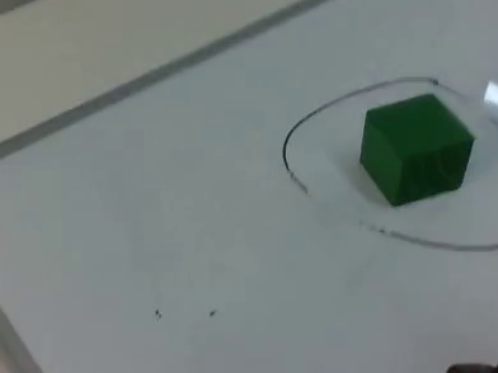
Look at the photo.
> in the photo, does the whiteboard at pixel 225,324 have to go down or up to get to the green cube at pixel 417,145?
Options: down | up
up
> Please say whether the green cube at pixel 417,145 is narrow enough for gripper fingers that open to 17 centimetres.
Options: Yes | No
Yes
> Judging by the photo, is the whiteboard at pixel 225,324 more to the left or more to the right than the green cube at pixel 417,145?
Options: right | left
left
